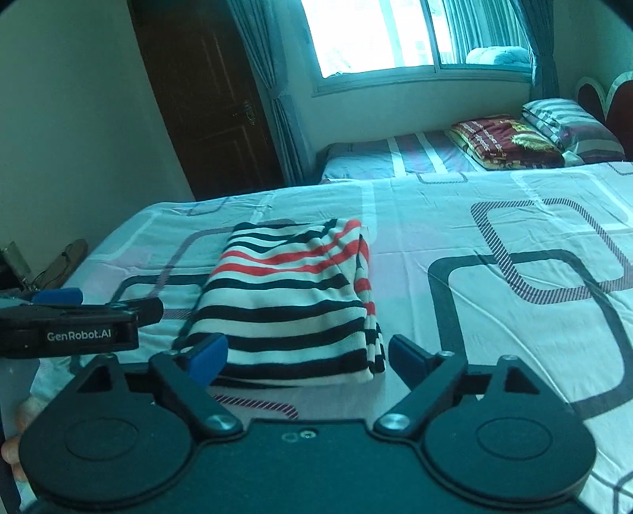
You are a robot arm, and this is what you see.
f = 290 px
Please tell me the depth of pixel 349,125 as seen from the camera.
181.9 cm

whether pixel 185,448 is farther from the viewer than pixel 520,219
no

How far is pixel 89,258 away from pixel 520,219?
95.4 cm

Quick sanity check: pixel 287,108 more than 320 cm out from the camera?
no

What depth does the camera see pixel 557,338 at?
23.5 cm

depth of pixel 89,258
60.1 cm

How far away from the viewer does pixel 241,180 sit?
219.5 cm

